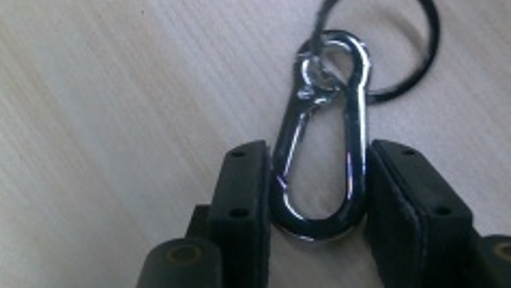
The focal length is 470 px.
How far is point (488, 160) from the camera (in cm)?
11.3
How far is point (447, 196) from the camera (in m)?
0.074
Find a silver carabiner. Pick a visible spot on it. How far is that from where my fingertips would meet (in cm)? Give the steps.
Where the fingertips would meet: at (315, 179), depth ≈ 11.2 cm
Silver carabiner: at (318, 84), depth ≈ 11.5 cm
Forward = object depth − fingertip depth = 11.5 − 11.2 = 0.3 cm
Right of the fingertips ≈ 0.1 cm
Down from the fingertips ≈ -2.3 cm
Straight-line distance = √(forward² + right² + down²) = √(0.3² + 0.1² + (-2.3)²) = 2.3 cm
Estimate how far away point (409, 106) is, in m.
0.114
